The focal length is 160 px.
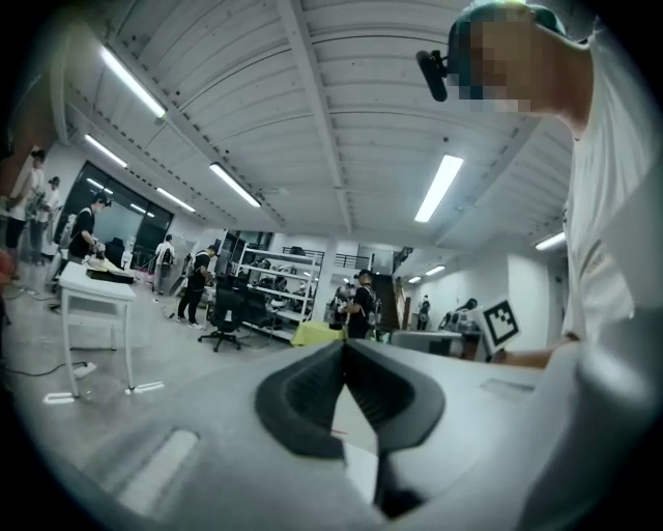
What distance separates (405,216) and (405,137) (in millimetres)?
1797

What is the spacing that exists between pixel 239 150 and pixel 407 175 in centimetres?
265.7

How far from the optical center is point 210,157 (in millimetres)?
1868

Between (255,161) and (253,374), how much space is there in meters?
3.072

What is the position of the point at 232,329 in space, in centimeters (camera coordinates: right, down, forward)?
(-161.0, 101.6, 204.7)

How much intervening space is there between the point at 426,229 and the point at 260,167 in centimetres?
367.7

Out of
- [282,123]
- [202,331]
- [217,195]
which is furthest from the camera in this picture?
[217,195]

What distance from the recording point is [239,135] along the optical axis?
1.654 metres

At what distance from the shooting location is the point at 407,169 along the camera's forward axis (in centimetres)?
190.4

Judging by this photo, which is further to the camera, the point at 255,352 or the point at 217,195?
the point at 217,195

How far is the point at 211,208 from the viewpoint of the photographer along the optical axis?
3.964 m

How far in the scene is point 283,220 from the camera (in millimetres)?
4316

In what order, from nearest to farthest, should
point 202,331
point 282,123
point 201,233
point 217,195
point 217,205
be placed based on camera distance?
point 282,123 → point 202,331 → point 217,195 → point 217,205 → point 201,233

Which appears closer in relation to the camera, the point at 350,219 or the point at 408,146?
the point at 408,146

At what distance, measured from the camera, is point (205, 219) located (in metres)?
4.671

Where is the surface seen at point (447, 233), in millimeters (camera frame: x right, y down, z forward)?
(2249, -610, 2776)

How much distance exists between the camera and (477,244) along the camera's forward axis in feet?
10.387

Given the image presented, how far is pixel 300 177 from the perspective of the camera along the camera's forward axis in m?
2.528

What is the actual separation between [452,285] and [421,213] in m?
3.594

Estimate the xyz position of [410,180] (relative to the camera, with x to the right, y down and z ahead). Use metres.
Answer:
(1.127, -1.264, 2.090)

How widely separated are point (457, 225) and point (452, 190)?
0.773 meters

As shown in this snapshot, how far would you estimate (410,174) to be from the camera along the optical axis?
1.978 metres

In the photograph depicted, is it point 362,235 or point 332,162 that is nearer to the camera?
point 332,162
